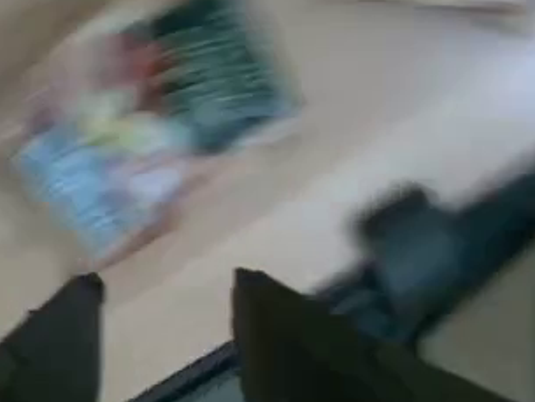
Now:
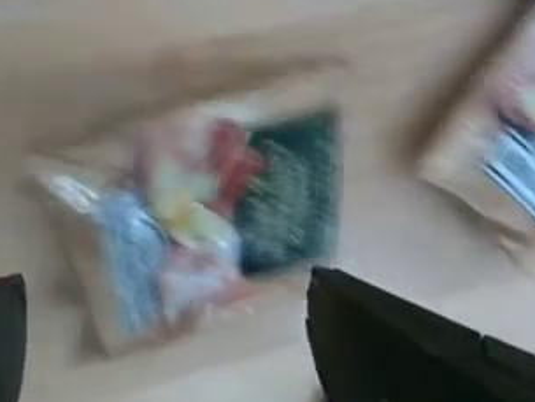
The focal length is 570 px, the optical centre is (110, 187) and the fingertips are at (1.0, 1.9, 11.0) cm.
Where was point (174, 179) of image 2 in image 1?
[89, 103]
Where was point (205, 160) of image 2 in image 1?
[110, 75]
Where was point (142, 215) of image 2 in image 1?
[73, 144]
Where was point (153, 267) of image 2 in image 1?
[113, 182]
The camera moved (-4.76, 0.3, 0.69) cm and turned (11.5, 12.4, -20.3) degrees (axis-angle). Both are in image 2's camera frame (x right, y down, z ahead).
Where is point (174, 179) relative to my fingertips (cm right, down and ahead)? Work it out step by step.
Match in image 1: (89, 103)
Lens distortion: small
With the camera's turn undone = (89, 103) rotated by (-11.5, -12.4, 20.3) degrees = (-23, 191)
Parallax in x = -23 - 174 = -197 px
Pixels from centre = -23 - 110 = -133 px
Depth = (focal length * move right - pixels from centre * move ahead) / parallax = (570 * (-4.76) - (-133) * 0.69) / (-197) = (-2713.2 - (-91.77)) / (-197) = -2621.43 / (-197) = 13.3 cm
Right of the camera = (x - centre x) * depth / focal length = (174 - 110) * 13.3 / 570 = 1.5 cm
Down from the camera = (y - centre y) * depth / focal length = (179 - 187) * 13.3 / 570 = -0.2 cm
From the fingertips = (right, down, depth) - fingertips = (1.5, -0.2, 13.3) - (1.0, 1.9, 11.0) = (0.5, -2.1, 2.3) cm
Between the fingers? no
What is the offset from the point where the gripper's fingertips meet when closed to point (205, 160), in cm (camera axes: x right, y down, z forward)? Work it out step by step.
Match in image 1: (110, 75)
Lens distortion: small
With the camera's turn undone = (110, 75) rotated by (-11.5, -12.4, 20.3) degrees = (7, 173)
Parallax in x = 7 - 205 = -198 px
Pixels from centre = 7 - 110 = -103 px
Depth = (focal length * move right - pixels from centre * move ahead) / parallax = (570 * (-4.76) - (-103) * 0.69) / (-198) = (-2713.2 - (-71.07)) / (-198) = -2642.13 / (-198) = 13.3 cm
Right of the camera = (x - centre x) * depth / focal length = (205 - 110) * 13.3 / 570 = 2.2 cm
Down from the camera = (y - centre y) * depth / focal length = (160 - 187) * 13.3 / 570 = -0.6 cm
From the fingertips = (right, down, depth) - fingertips = (2.2, -0.6, 13.3) - (1.0, 1.9, 11.0) = (1.2, -2.5, 2.3) cm
Between the fingers? no
